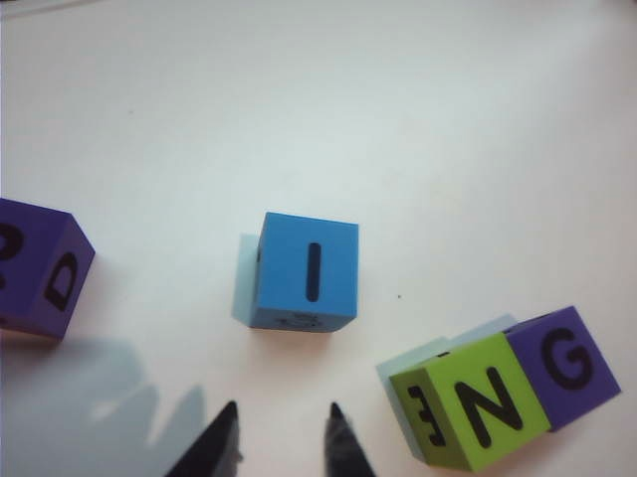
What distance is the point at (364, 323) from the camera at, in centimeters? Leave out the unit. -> 27.3
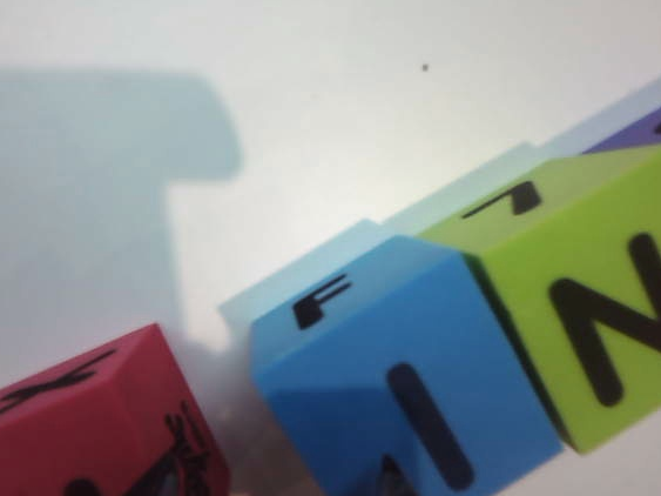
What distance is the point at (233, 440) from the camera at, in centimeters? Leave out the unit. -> 15.4
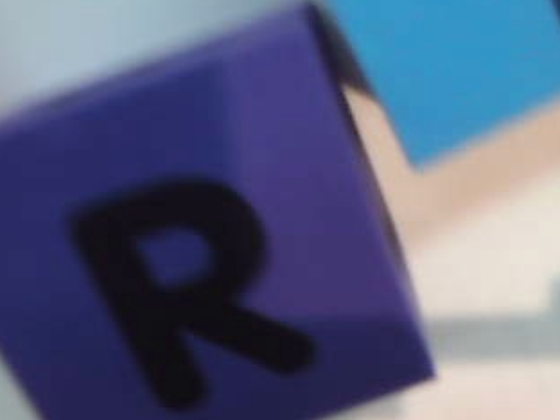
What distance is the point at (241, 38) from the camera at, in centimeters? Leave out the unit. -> 9.7
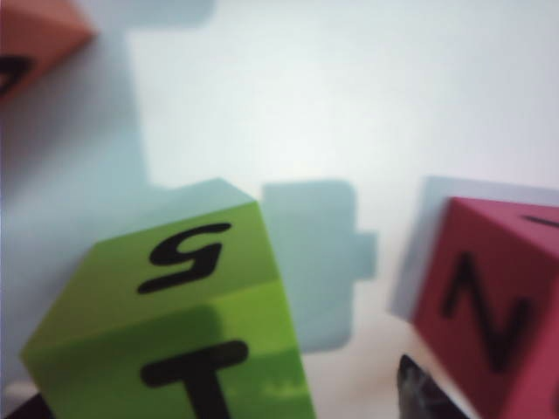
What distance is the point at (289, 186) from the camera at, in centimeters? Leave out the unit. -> 12.1
